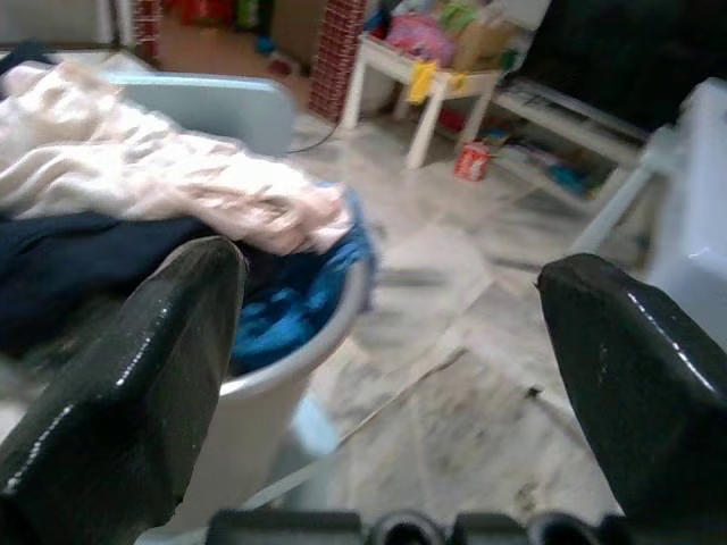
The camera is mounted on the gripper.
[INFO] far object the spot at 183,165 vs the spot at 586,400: the spot at 183,165
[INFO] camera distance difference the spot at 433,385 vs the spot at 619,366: 105.5 cm
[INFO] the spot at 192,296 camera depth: 7.2 cm
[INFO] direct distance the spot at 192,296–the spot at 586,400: 7.1 cm
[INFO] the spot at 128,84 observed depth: 46.9 cm
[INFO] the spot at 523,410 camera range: 114.0 cm
